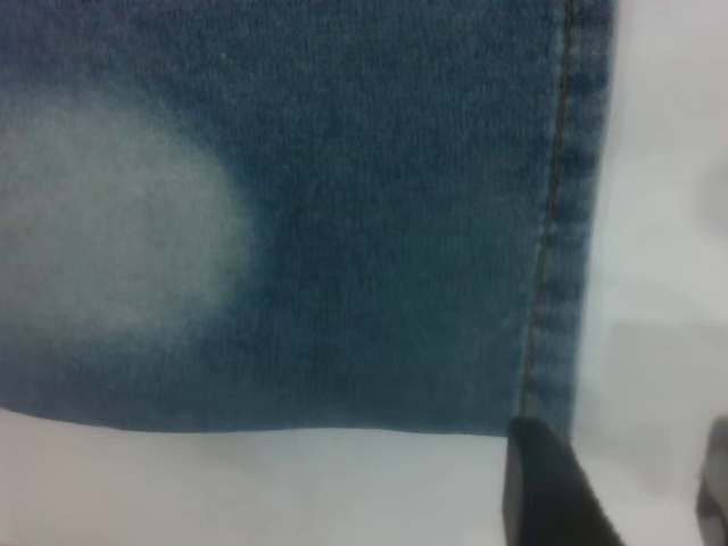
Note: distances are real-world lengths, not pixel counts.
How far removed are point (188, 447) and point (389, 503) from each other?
87 millimetres

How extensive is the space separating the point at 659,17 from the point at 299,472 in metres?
0.193

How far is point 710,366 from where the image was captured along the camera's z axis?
0.200 metres

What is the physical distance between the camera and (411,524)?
0.812 feet

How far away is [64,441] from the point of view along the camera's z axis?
30.8cm

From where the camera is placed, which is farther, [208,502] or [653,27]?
[208,502]

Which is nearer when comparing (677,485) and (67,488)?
(677,485)

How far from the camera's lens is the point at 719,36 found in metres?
0.186

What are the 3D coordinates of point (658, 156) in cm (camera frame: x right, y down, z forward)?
(8.4, -3.5, 19.7)

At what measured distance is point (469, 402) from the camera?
0.228 m

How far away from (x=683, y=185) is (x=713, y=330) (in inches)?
1.65

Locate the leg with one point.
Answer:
(342, 229)

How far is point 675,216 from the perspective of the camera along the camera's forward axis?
19.8 cm

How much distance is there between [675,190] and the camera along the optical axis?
196mm

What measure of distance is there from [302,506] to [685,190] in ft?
0.569

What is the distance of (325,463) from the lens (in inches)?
10.14

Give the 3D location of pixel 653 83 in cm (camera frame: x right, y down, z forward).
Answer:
(8.2, -5.4, 19.4)
